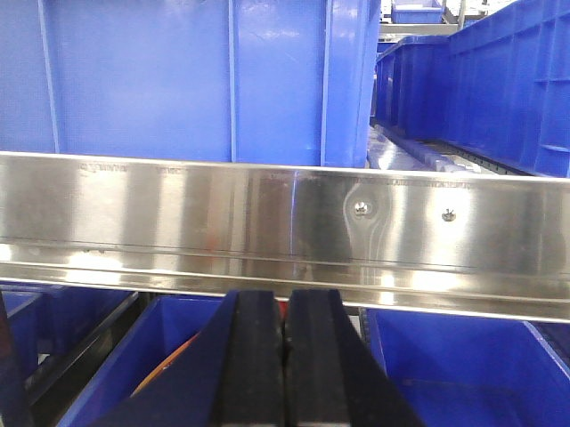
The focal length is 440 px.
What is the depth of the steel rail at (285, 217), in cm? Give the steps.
Actual size ≈ 9.1 cm
Edge pixels: (282, 294), (288, 166)
Size in pixels = sqrt((288 - 282)^2 + (294 - 166)^2) = 128 px
Depth = focal length * actual size / size in pixels = 440 * 9.1 / 128 = 31.3 cm
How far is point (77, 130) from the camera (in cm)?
32.7
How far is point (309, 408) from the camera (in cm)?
6.9
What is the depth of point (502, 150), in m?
0.467
